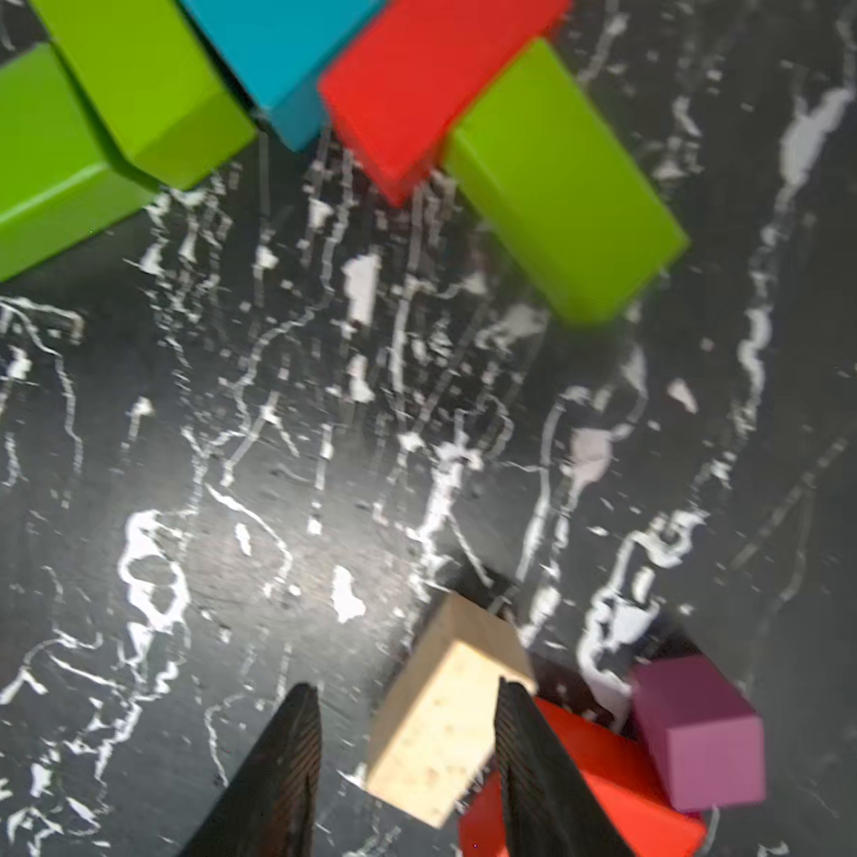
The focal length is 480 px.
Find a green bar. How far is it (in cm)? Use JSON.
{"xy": [128, 46], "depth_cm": 11.6}
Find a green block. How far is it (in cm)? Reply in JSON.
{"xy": [538, 162], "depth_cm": 12.0}
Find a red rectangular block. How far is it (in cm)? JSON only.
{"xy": [410, 76], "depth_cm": 11.8}
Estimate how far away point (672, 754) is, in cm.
15.2
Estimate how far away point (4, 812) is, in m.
0.19
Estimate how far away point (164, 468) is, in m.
0.17
